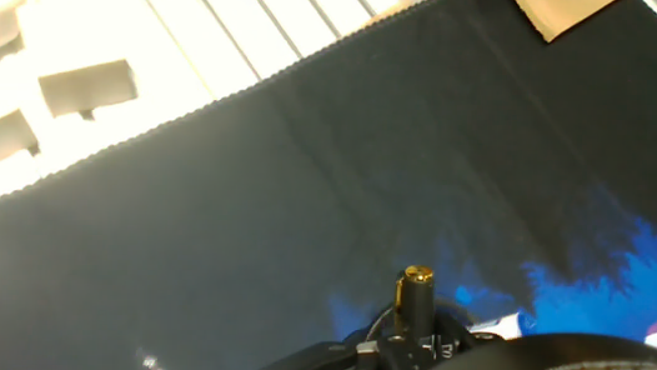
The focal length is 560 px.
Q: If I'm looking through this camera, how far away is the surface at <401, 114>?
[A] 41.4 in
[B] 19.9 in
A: [B]
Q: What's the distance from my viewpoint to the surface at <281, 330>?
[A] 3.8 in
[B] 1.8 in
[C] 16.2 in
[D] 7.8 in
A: [C]
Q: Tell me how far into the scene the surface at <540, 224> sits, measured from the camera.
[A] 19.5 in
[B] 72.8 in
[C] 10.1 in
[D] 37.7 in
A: [A]
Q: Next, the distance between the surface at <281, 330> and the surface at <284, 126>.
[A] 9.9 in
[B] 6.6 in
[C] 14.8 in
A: [B]
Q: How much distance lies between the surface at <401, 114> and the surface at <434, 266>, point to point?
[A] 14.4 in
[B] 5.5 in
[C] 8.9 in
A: [B]
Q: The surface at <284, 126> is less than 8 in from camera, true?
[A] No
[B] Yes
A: [A]
